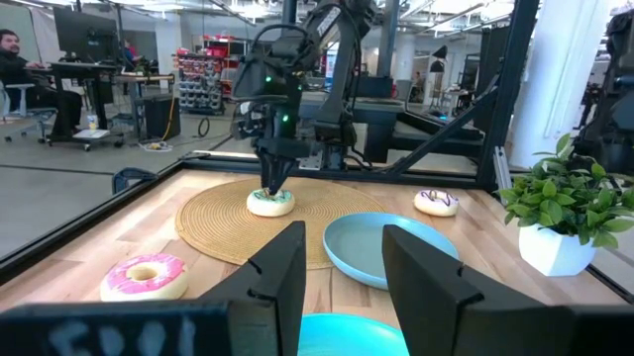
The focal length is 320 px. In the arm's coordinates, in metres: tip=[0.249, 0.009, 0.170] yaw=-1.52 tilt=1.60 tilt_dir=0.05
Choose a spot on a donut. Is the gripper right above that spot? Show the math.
Donut: pixel (271, 204)
Where the gripper would land: below the image
Offset right in the image ≈ -0.081 m
Offset up in the image ≈ 0.403 m
Image right, in the arm's axes = (cos(yaw), sin(yaw)) = (cos(-1.52), sin(-1.52)) = (0.051, -0.999)
Image up, in the arm's axes = (-sin(yaw), cos(yaw)) = (0.999, 0.051)
Move = offset right × image right + offset up × image up = -0.081 × (0.051, -0.999) + 0.403 × (0.999, 0.051) = (0.398, 0.101) m
Target = tip + move = (0.249, 0.009) + (0.398, 0.101) = (0.647, 0.110) m
Distance to move = √(0.398² + 0.101²) = 0.411 m
Lined up (within 0.02 m)? 0.411 ≥ 0.02, so no
